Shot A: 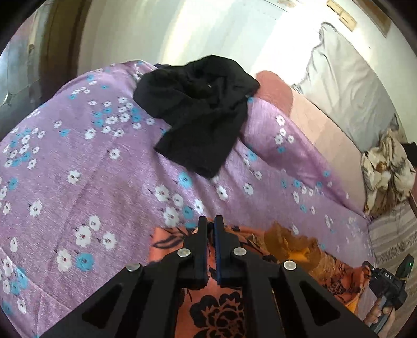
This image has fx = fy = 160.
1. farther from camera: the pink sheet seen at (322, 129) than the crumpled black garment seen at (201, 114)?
Yep.
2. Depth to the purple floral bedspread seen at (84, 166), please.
About 0.19m.
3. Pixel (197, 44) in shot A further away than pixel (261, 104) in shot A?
Yep.
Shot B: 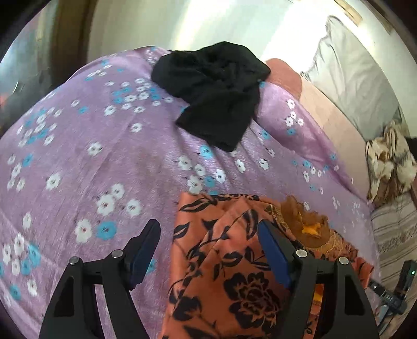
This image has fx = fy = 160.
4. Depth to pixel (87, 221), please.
About 0.13m.
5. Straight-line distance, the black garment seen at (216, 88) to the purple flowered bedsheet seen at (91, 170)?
About 0.25m.
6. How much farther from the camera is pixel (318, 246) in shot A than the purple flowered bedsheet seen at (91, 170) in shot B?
0.08m.
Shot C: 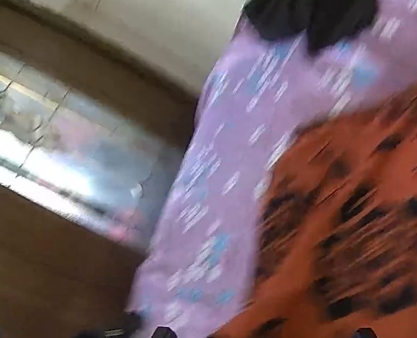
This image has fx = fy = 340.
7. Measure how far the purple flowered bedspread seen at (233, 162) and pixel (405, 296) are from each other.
About 0.36m.
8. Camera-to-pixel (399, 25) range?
About 0.31m.
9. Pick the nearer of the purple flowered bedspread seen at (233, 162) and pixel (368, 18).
Pixel (368, 18).
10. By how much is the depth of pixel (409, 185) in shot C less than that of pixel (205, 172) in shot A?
0.13m.
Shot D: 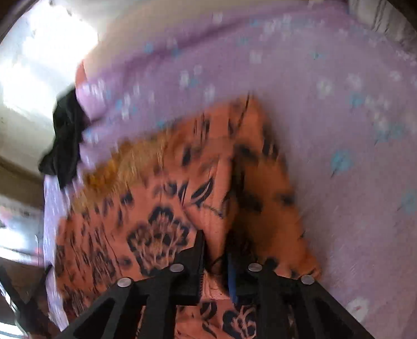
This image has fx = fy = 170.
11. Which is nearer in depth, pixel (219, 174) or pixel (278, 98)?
Pixel (219, 174).
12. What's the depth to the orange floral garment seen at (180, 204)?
About 0.14m.
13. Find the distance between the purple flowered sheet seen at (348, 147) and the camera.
About 0.11m.
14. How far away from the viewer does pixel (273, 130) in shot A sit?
About 0.38m.
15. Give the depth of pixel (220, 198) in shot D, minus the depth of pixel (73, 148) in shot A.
-0.08m.
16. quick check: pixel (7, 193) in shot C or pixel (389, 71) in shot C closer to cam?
Pixel (389, 71) in shot C.
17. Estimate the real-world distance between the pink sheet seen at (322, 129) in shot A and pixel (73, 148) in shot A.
About 0.59m.
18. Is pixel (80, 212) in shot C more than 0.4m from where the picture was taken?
Yep.
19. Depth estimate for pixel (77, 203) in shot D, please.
About 0.27m.
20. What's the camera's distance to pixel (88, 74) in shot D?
About 0.32m.
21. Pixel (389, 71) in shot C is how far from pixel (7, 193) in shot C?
About 0.89m.
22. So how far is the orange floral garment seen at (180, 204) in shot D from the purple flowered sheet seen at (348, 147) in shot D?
About 0.15m.
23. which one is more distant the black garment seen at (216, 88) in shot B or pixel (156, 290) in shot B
The black garment seen at (216, 88) in shot B.
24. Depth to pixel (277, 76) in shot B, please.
About 0.36m.
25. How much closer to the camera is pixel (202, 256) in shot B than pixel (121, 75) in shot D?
0.20m.
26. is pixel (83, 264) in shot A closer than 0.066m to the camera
Nope.
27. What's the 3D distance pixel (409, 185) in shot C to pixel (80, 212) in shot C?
About 0.88m.
